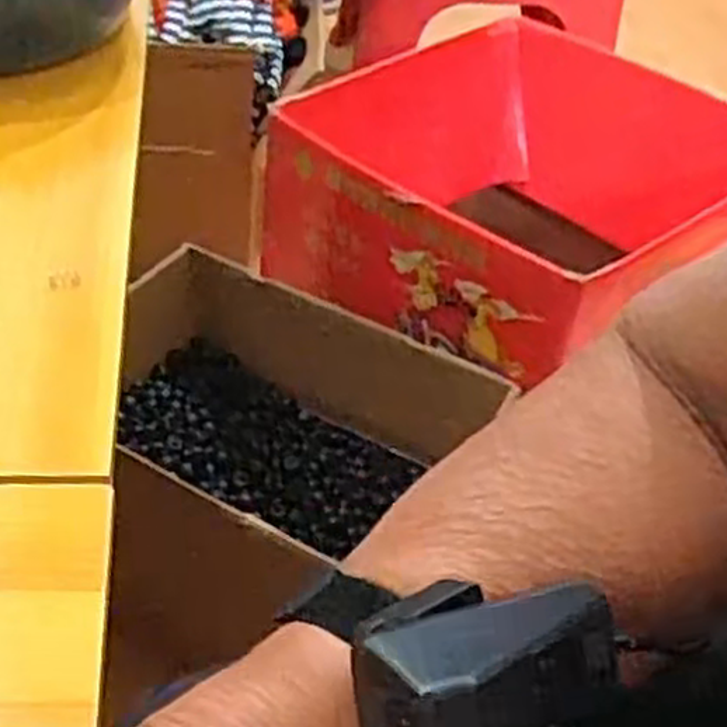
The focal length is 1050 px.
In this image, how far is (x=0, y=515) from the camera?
0.394 meters

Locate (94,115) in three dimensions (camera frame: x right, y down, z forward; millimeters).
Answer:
(-167, -151, 652)

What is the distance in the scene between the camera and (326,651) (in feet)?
0.875

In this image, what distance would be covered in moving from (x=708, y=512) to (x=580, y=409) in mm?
45

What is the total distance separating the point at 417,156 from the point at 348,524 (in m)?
0.429

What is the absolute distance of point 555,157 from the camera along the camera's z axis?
3.932 feet

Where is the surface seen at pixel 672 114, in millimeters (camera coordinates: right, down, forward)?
(302, -243, 1140)

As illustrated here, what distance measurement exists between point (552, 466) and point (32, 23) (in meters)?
0.484

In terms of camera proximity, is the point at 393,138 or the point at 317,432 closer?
the point at 317,432

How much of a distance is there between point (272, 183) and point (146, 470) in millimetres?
336

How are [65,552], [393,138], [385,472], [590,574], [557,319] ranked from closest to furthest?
[590,574], [65,552], [557,319], [385,472], [393,138]

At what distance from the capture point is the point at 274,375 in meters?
1.026

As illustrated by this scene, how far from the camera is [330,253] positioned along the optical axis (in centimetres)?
97.3

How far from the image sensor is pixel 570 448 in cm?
30.3

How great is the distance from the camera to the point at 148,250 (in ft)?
4.201

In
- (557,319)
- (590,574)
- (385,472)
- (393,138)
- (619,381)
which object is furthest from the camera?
(393,138)

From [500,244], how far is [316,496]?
280mm

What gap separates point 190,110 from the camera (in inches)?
48.03

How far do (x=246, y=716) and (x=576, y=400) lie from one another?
134mm

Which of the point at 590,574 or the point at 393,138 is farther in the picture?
the point at 393,138

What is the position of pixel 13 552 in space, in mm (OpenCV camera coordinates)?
(-133, 72, 383)

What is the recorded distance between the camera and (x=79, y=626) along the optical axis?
0.369m

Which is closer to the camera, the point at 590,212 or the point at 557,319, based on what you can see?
the point at 557,319
